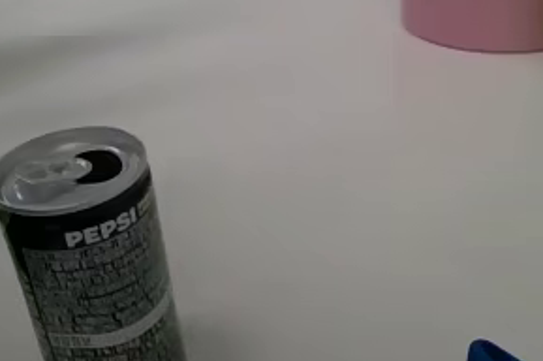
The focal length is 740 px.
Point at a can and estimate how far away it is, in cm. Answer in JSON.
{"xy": [96, 284], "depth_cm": 22.9}
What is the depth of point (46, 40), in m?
0.660
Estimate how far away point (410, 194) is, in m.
0.380
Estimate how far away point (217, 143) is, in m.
0.453
